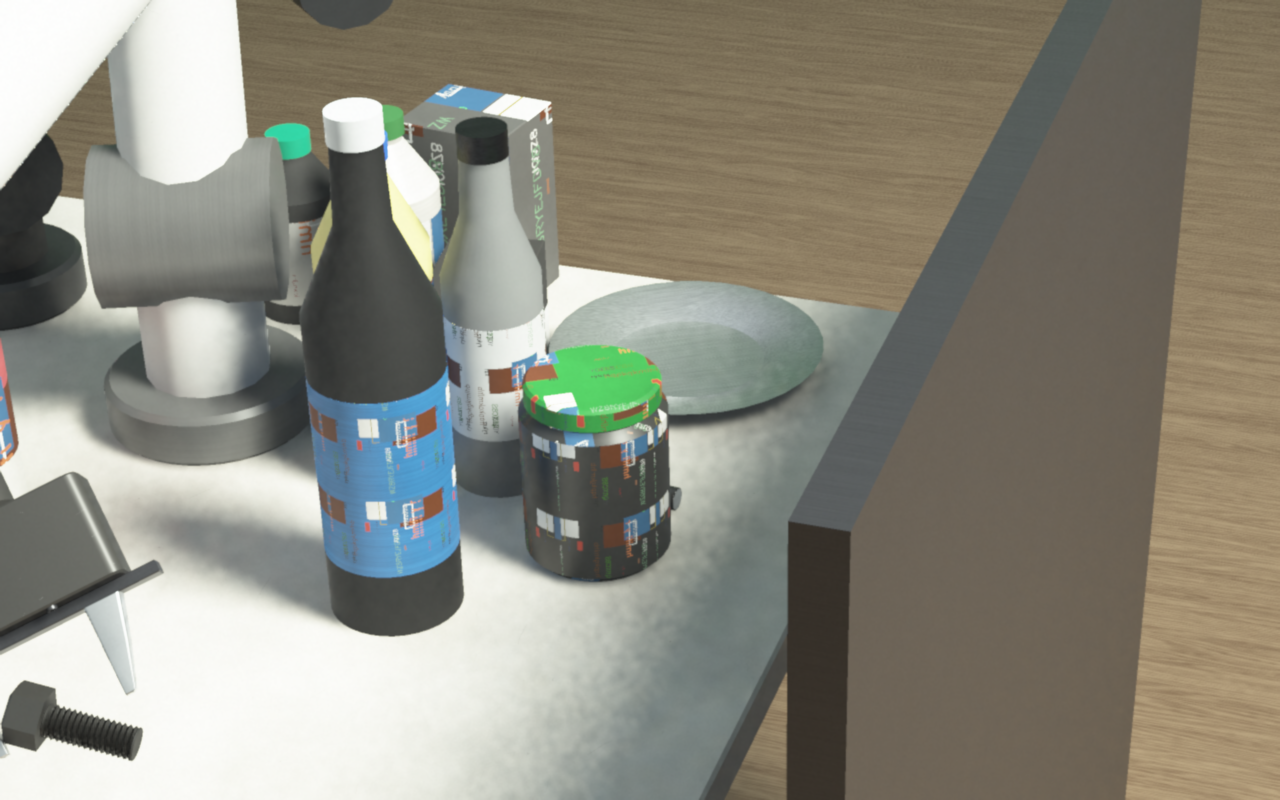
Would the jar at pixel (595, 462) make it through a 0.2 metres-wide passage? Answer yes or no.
Yes.
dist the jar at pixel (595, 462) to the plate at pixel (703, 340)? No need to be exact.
Approx. 0.3 metres.
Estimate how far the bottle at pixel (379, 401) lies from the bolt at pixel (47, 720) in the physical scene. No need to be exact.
Approx. 0.3 metres.
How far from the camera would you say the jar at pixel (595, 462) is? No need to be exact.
Approx. 1.3 metres.
